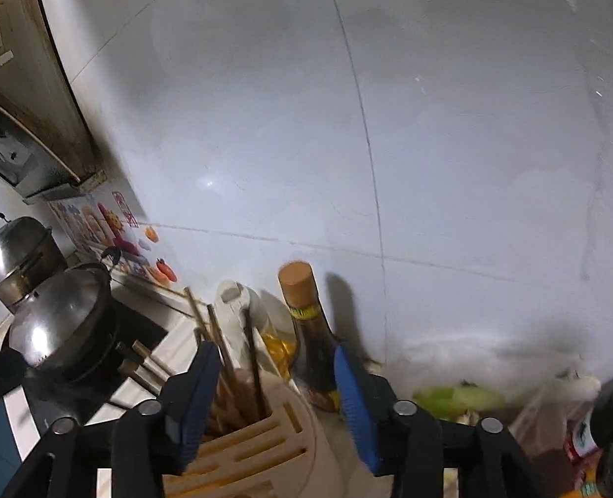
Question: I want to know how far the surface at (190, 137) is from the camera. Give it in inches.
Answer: Roughly 11.6 inches from the viewpoint.

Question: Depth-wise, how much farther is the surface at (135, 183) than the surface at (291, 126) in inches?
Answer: by 7.0 inches

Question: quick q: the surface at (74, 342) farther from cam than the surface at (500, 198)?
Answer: Yes

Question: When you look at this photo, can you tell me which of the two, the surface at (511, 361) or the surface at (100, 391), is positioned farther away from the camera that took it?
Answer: The surface at (100, 391) lies farther out.

